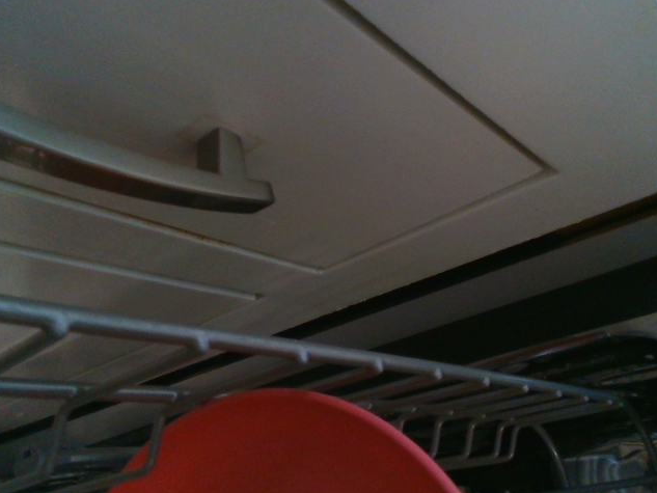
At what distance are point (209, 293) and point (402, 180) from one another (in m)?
0.137

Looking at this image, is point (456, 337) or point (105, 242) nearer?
point (105, 242)

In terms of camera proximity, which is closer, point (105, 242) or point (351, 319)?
point (105, 242)

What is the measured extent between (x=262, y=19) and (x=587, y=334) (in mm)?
270

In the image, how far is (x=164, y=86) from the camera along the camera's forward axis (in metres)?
0.178

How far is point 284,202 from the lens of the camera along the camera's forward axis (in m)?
0.256

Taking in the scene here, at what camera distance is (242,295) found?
1.160 ft

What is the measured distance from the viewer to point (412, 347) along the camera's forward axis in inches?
16.36

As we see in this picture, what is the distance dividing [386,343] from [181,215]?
0.727ft

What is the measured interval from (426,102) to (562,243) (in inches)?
7.79

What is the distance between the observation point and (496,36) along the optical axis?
0.597 ft

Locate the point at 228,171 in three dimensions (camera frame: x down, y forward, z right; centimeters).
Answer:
(-2.3, 19.4, -3.1)

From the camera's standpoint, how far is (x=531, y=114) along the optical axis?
22.2cm

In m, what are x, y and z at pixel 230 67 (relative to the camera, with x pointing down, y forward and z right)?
(-0.050, 0.176, -0.027)

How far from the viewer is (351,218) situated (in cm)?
27.9

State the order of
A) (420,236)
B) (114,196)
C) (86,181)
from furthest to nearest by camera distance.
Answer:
(420,236), (114,196), (86,181)

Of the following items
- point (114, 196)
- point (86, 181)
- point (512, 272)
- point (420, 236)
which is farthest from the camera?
point (512, 272)

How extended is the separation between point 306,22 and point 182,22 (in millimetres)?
32

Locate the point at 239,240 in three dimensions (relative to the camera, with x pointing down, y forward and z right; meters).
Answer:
(-0.003, 0.285, -0.040)

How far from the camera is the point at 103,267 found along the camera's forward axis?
29.0cm

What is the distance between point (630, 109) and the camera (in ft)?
0.755

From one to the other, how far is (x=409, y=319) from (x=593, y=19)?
0.858 feet

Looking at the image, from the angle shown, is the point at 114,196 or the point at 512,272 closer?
the point at 114,196
